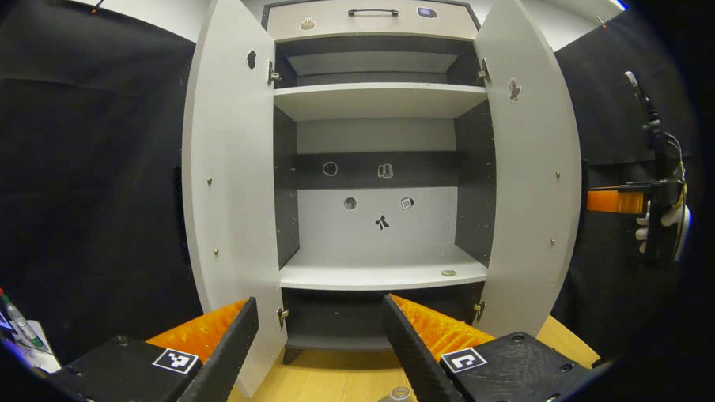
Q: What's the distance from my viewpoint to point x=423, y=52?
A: About 20.4 inches
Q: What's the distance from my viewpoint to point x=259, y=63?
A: About 14.4 inches
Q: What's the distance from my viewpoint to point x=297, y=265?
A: About 22.6 inches
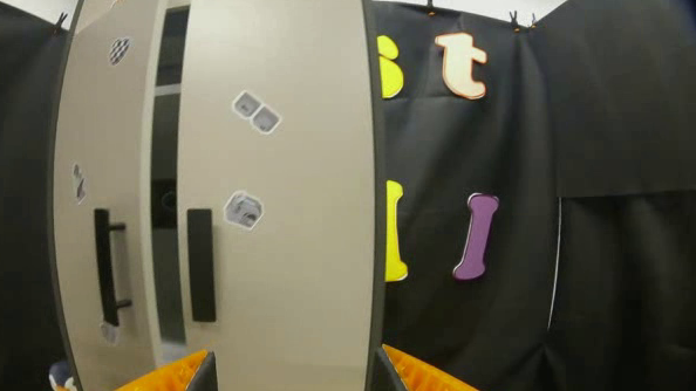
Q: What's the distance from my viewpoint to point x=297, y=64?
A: About 17.1 inches
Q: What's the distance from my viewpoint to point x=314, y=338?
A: About 16.9 inches
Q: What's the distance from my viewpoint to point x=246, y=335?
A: About 16.3 inches
